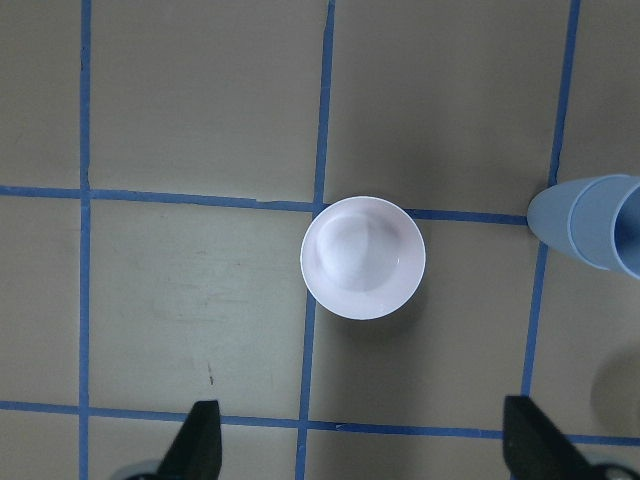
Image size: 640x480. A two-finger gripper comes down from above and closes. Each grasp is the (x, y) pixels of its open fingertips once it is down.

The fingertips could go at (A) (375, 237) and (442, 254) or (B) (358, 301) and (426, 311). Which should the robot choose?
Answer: A

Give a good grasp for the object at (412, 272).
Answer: [[372, 283], [411, 300]]

